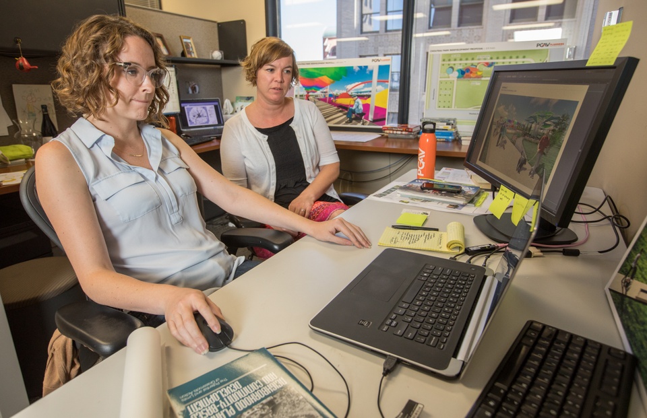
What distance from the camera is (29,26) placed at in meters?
1.95

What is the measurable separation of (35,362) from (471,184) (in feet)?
5.72

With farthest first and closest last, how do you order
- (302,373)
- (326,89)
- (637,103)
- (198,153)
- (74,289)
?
(326,89), (198,153), (74,289), (637,103), (302,373)

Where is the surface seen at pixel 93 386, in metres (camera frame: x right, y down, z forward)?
(-0.33, 0.25, 0.56)

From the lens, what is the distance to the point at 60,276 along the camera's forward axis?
146 centimetres

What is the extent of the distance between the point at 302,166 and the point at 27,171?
1.12m

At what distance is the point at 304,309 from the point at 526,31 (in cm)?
274

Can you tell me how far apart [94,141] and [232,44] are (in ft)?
9.27

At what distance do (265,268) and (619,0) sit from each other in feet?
5.82

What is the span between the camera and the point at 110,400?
21.0 inches

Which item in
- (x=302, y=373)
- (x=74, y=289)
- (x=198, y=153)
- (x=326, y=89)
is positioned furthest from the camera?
(x=326, y=89)

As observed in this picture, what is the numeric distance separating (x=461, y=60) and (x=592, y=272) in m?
2.12

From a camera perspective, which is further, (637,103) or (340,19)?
(340,19)

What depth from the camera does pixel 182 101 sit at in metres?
2.92

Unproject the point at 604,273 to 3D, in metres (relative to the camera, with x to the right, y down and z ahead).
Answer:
(0.61, 0.14, 0.86)

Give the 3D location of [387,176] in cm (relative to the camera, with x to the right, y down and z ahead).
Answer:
(47, -25, 295)

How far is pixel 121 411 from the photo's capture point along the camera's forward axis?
469 millimetres

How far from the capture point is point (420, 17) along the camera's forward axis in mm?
2973

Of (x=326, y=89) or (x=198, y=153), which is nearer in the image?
(x=198, y=153)

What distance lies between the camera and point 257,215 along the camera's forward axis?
1256mm

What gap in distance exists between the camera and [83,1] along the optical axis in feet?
7.03

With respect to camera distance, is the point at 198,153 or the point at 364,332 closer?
the point at 364,332

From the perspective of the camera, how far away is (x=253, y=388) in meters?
0.52
